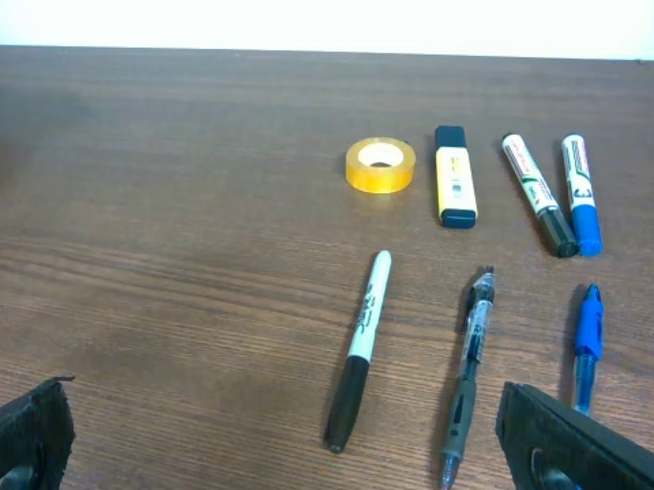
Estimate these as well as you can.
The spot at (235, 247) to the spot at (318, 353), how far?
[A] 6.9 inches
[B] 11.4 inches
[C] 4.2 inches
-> [C] 4.2 inches
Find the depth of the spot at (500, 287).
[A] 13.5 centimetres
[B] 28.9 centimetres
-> [B] 28.9 centimetres
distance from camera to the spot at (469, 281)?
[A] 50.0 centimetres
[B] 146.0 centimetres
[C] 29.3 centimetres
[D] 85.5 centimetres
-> [C] 29.3 centimetres
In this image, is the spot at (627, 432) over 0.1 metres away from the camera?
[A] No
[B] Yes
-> [B] Yes
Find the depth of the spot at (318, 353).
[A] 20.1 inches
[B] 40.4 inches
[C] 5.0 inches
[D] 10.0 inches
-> [D] 10.0 inches
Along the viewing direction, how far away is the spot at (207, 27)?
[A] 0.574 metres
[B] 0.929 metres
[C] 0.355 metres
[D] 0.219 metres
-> [A] 0.574 metres
